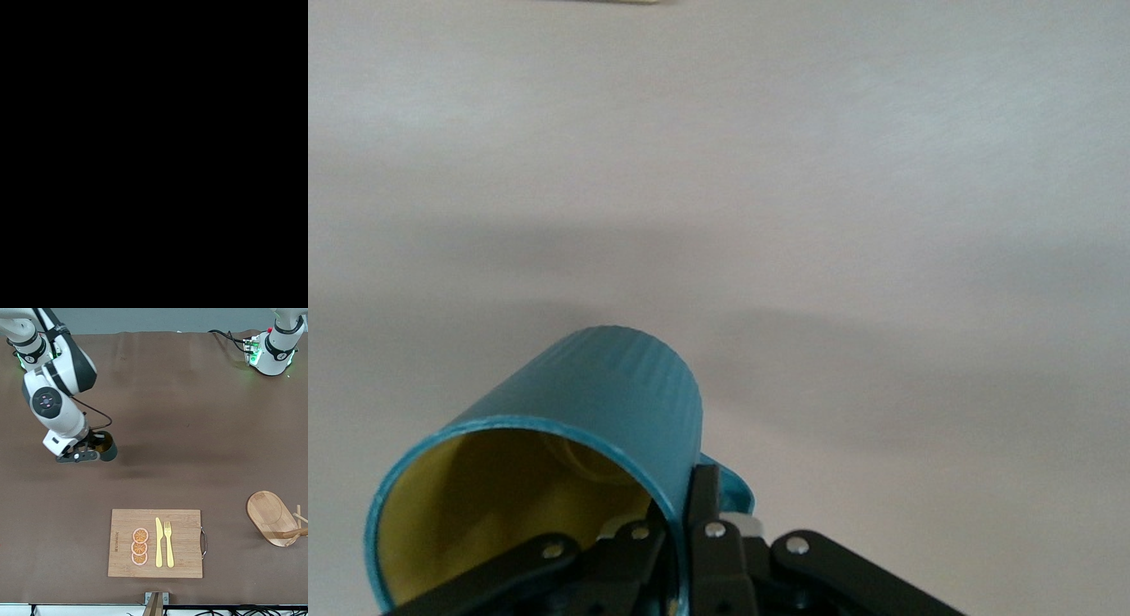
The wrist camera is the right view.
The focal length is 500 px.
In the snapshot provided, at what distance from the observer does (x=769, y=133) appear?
28.8cm

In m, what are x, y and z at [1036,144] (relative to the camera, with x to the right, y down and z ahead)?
(0.179, -0.095, 0.281)

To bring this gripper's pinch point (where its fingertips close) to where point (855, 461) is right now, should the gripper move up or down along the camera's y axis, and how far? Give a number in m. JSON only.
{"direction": "down", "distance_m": 0.043}

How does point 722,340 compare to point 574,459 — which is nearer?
point 574,459

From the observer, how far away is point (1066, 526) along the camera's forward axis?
1.117 feet

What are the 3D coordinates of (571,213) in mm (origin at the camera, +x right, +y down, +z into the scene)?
(-93, -59, 306)

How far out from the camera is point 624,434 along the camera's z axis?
12.6 centimetres

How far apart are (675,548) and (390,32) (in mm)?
325

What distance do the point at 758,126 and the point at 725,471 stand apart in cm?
19.3

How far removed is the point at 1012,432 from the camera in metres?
0.326

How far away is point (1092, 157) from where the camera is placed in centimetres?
28.1

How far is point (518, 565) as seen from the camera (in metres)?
0.104

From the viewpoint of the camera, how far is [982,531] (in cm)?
34.5

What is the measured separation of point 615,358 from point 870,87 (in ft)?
0.713

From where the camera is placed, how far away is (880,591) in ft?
0.306

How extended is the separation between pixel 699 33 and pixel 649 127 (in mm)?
58

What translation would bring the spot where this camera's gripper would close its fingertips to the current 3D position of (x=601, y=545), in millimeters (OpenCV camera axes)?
(-17, -5, -49)

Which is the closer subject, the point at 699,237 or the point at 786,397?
the point at 699,237

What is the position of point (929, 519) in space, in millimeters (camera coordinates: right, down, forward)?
(145, 147, 346)

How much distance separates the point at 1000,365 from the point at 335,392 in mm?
449

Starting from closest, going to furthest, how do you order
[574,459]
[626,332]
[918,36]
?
[626,332], [574,459], [918,36]

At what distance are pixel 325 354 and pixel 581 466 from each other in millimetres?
242

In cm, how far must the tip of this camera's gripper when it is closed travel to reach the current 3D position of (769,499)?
20.4

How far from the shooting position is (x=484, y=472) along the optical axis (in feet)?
0.573

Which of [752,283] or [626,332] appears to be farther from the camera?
[752,283]

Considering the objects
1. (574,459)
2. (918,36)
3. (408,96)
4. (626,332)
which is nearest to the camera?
(626,332)

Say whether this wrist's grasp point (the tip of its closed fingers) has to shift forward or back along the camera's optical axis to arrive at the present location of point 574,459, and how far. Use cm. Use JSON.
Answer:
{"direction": "forward", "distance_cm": 5.5}
